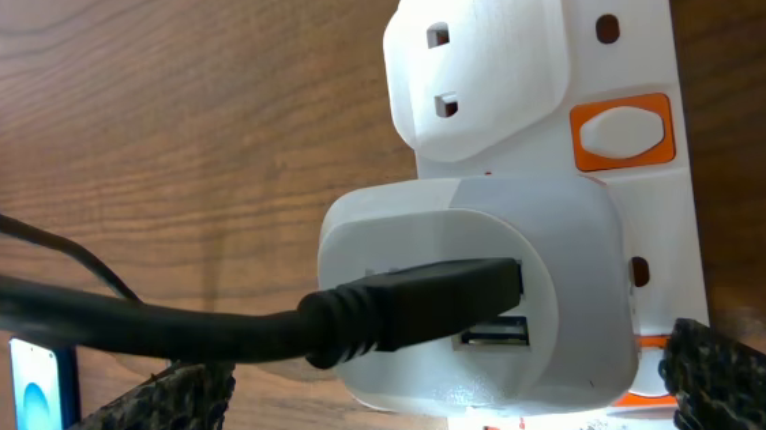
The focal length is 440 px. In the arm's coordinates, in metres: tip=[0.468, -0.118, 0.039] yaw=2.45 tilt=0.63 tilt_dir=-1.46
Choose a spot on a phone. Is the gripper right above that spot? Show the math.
Phone: at (42, 366)
Where the gripper would land: (427, 376)
Gap right in the picture ≈ -0.304 m
Gap up in the picture ≈ -0.066 m (measured parallel to the ground, though from here the point appears above the landing spot)
Picture right, in the arm's axes = (cos(yaw), sin(yaw)) = (cos(2.45), sin(2.45)) = (-0.770, 0.638)
Picture up, in the arm's axes = (-sin(yaw), cos(yaw)) = (-0.638, -0.770)
Move = gap right × picture right + gap up × picture up = -0.304 × (-0.770, 0.638) + (-0.066) × (-0.638, -0.770) = (0.276, -0.143) m
Goal = tip + move = (0.468, -0.118) + (0.276, -0.143) = (0.744, -0.261) m
Distance to move = √(0.276² + (-0.143)²) = 0.311 m
Lined up (within 0.02 m)? 0.311 ≥ 0.02, so no
